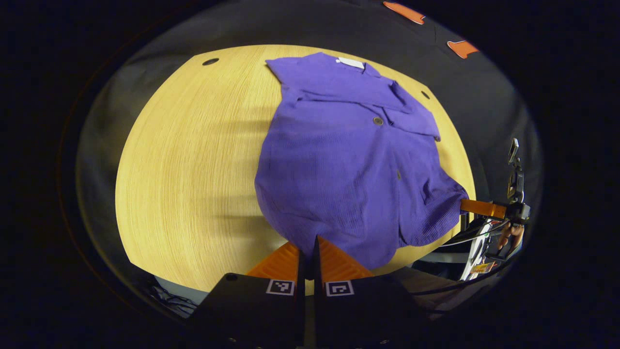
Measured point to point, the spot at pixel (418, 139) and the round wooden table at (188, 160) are 0.490 m apart.
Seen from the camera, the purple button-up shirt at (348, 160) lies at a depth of 0.243 m.
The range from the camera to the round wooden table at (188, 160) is 0.197 m.
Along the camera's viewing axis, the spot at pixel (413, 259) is 0.239 m out.
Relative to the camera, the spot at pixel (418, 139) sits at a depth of 0.307 m.
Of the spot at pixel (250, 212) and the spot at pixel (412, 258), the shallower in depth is the spot at pixel (250, 212).
